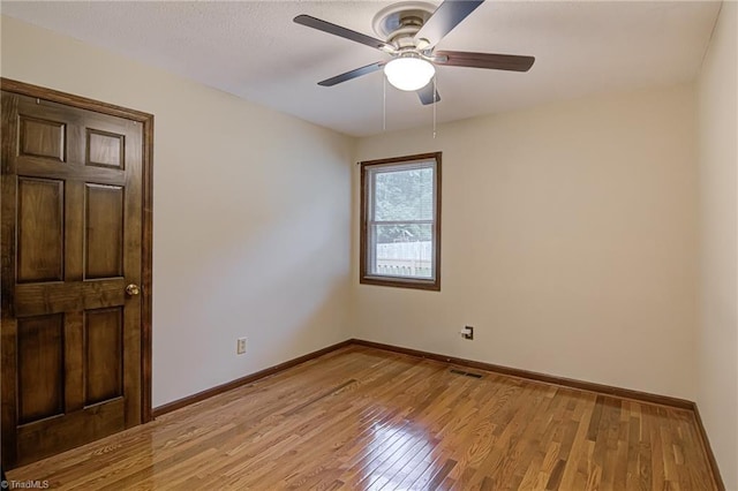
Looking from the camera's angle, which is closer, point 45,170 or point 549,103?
point 45,170

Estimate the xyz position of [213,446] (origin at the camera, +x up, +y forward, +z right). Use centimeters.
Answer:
(-122, 244, -94)

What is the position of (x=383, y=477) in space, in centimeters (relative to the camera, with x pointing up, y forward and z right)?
(-123, 213, 8)

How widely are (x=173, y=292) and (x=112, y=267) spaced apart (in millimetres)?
451

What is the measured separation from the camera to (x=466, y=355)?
397 centimetres

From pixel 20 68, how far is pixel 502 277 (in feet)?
12.2

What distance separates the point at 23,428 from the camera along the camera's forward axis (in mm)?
2219

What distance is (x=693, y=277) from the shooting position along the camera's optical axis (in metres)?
2.92

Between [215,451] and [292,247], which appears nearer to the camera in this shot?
[215,451]

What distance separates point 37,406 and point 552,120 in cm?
417

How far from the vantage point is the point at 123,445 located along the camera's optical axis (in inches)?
96.6

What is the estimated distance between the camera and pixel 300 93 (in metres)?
3.30

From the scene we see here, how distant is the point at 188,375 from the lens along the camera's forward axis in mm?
3037

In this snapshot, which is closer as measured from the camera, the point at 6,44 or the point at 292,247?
the point at 6,44

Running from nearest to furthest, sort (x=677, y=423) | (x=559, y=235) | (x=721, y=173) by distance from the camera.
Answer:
(x=721, y=173) < (x=677, y=423) < (x=559, y=235)

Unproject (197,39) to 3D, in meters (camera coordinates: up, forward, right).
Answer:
(1.22, 2.39, -1.02)

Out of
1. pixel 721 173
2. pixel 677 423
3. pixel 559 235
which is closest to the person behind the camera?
pixel 721 173

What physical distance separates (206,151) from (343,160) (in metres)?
1.74

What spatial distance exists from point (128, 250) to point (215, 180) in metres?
0.85

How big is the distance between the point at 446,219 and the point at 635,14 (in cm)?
229

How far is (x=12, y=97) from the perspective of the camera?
2166 millimetres

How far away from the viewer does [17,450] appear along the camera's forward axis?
2191mm

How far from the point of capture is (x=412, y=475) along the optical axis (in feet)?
7.08
